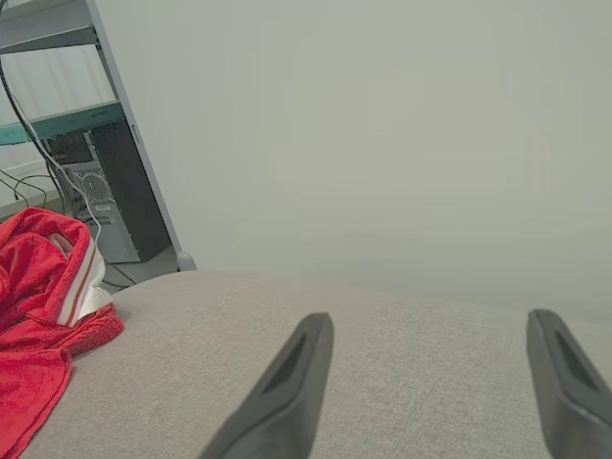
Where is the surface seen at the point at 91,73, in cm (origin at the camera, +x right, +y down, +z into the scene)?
(-98.1, -72.2, 265.6)

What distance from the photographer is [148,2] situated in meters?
0.893

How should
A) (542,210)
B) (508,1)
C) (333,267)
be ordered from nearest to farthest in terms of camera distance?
(508,1) → (542,210) → (333,267)

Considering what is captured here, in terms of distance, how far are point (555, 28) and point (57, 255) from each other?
1.837 feet

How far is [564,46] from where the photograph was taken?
520 millimetres

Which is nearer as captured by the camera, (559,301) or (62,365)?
(62,365)

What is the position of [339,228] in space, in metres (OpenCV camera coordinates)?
(0.056, -0.001, 0.822)

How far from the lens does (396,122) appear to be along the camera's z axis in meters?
0.691

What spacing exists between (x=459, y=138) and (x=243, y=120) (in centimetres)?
38.0

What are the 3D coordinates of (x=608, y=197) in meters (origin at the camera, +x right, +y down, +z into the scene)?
(0.368, -0.045, 0.536)

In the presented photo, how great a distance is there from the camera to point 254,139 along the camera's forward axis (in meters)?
0.868

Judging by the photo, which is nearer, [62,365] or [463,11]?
[62,365]

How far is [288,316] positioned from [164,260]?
1.445 m

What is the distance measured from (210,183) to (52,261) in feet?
1.646

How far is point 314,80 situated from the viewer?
75.0cm

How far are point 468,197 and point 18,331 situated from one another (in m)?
0.519

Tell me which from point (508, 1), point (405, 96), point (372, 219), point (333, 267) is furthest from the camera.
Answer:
point (333, 267)

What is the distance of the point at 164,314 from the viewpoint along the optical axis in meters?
0.532

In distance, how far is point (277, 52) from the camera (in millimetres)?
774

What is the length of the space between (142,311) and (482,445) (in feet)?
1.321

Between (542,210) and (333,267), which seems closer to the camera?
(542,210)

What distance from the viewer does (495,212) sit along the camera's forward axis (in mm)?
638

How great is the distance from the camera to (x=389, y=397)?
0.308m
